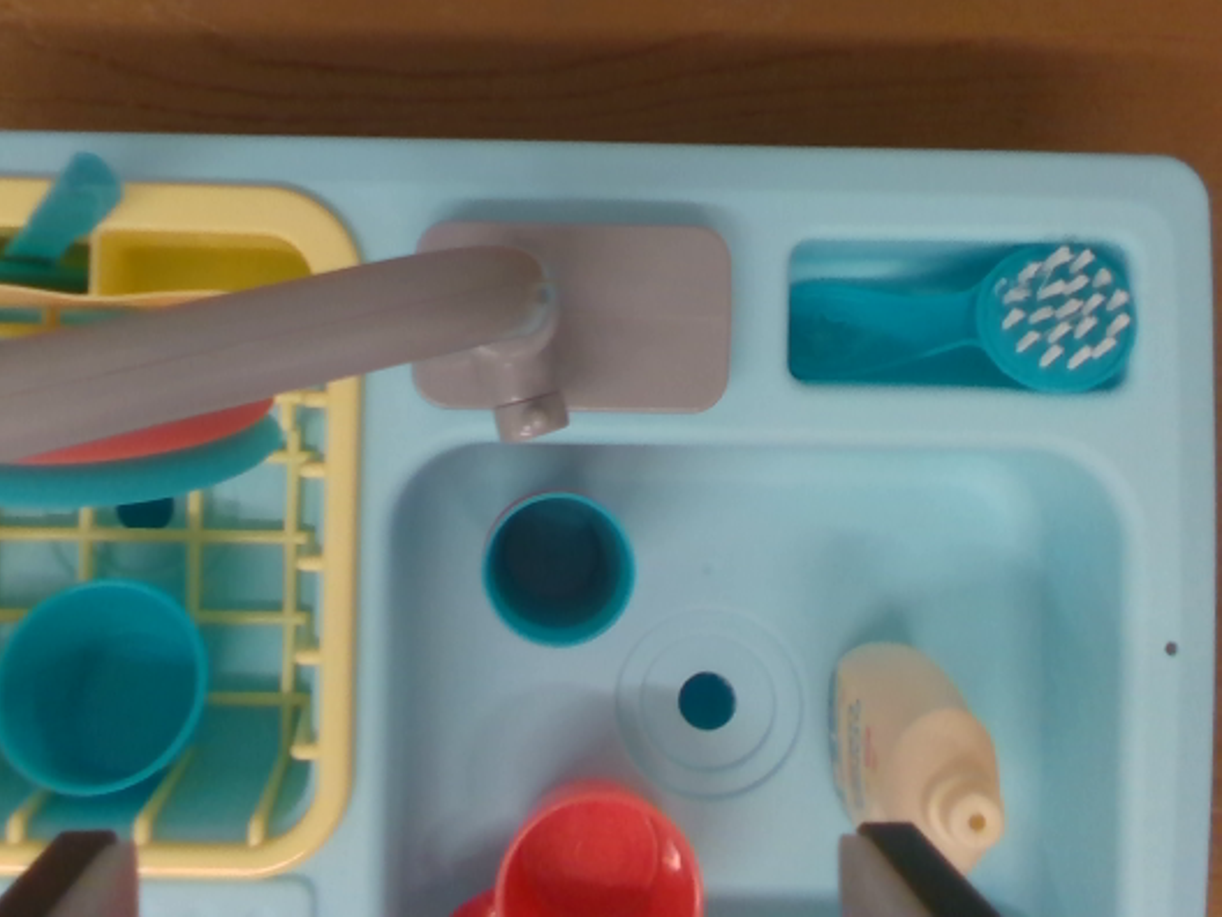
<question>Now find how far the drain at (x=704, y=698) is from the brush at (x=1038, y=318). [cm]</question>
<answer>16 centimetres</answer>
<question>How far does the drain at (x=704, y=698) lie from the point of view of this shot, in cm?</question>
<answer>45 centimetres</answer>
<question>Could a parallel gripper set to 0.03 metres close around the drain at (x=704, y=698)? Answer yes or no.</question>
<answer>no</answer>
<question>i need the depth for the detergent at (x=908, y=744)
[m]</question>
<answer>0.37 metres</answer>
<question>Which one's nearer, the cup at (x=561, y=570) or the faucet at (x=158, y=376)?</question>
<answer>the faucet</answer>
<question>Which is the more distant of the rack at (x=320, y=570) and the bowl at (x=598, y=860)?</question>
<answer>the bowl</answer>
